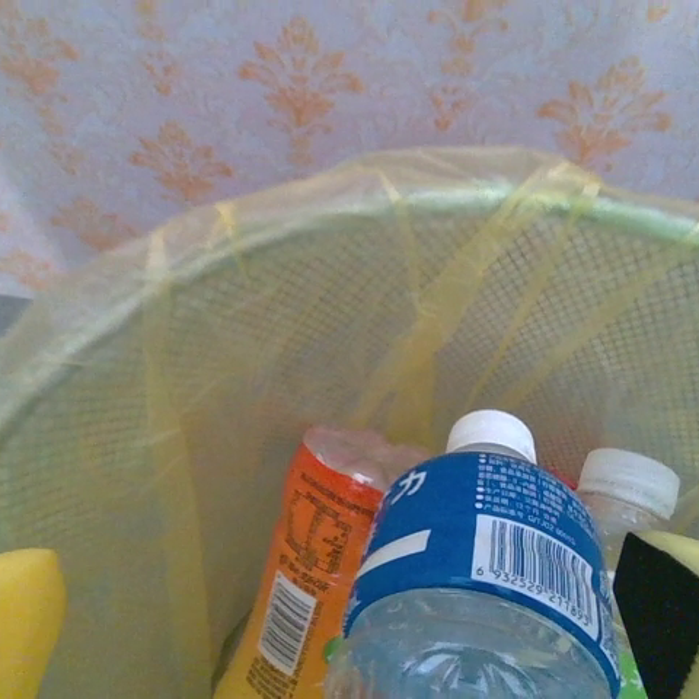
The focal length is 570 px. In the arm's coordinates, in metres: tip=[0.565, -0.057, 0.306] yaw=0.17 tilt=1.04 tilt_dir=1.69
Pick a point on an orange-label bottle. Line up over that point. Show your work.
Orange-label bottle: at (307, 561)
Going straight down, the gripper lands at: (311, 648)
Offset right in the picture: about -0.002 m
Offset up in the picture: about 0.026 m
Picture right, in the arm's axes = (cos(yaw), sin(yaw)) = (cos(0.17), sin(0.17)) = (0.986, 0.169)
Picture up, in the arm's axes = (-sin(yaw), cos(yaw)) = (-0.169, 0.986)
Move = offset right * picture right + offset up * picture up = -0.002 * (0.986, 0.169) + 0.026 * (-0.169, 0.986) = (-0.006, 0.025) m
Target = tip + move = (0.565, -0.057) + (-0.006, 0.025) = (0.559, -0.032) m
Length of the move = sqrt((-0.006)^2 + 0.025^2) = 0.026 m
Already lined up (within 0.02 m)? 0.026 >= 0.02, so no
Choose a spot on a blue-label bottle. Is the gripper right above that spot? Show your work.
Blue-label bottle: at (482, 561)
Going straight down, the gripper lands at: (311, 648)
Offset right in the picture: about 0.035 m
Offset up in the picture: about 0.008 m
Picture right, in the arm's axes = (cos(yaw), sin(yaw)) = (cos(0.17), sin(0.17)) = (0.986, 0.169)
Picture up, in the arm's axes = (-sin(yaw), cos(yaw)) = (-0.169, 0.986)
Move = offset right * picture right + offset up * picture up = 0.035 * (0.986, 0.169) + 0.008 * (-0.169, 0.986) = (0.033, 0.014) m
Target = tip + move = (0.565, -0.057) + (0.033, 0.014) = (0.598, -0.043) m
Length of the move = sqrt(0.033^2 + 0.014^2) = 0.036 m
Lined up (within 0.02 m)? 0.036 >= 0.02, so no
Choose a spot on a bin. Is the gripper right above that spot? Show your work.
Bin: at (293, 321)
Going straight down, the gripper lands at: (311, 648)
Offset right in the picture: about -0.009 m
Offset up in the picture: about 0.076 m
Picture right, in the arm's axes = (cos(yaw), sin(yaw)) = (cos(0.17), sin(0.17)) = (0.986, 0.169)
Picture up, in the arm's axes = (-sin(yaw), cos(yaw)) = (-0.169, 0.986)
Move = offset right * picture right + offset up * picture up = -0.009 * (0.986, 0.169) + 0.076 * (-0.169, 0.986) = (-0.022, 0.073) m
Target = tip + move = (0.565, -0.057) + (-0.022, 0.073) = (0.543, 0.016) m
Length of the move = sqrt((-0.022)^2 + 0.073^2) = 0.076 m
Lined up (within 0.02 m)? 0.076 >= 0.02, so no
